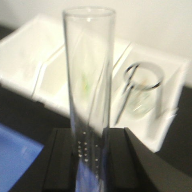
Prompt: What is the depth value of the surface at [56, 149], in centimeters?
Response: Roughly 9.2 cm from the viewpoint.

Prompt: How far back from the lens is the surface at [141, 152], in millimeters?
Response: That's 86 mm.

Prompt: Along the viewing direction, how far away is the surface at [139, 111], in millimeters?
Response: It's roughly 485 mm from the lens.

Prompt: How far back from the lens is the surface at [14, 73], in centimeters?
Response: Around 57.5 cm.

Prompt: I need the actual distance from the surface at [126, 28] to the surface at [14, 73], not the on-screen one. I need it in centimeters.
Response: Just about 35.2 cm.

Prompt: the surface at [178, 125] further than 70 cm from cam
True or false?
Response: false

